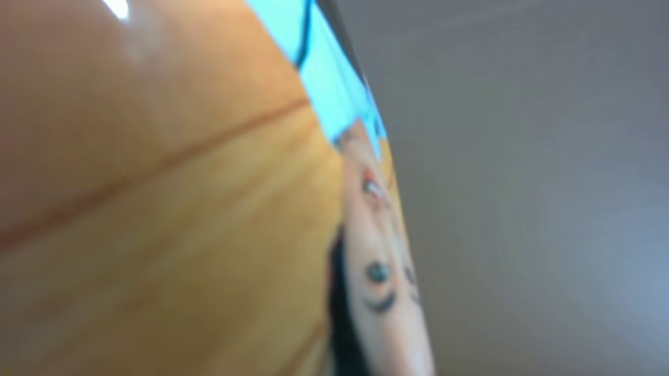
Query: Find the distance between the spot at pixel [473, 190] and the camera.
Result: ~28.1 cm
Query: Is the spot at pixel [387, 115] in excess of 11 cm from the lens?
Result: Yep
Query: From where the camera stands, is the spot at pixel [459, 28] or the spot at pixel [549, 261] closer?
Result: The spot at pixel [459, 28]
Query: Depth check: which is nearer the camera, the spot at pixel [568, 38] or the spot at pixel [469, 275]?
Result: The spot at pixel [568, 38]
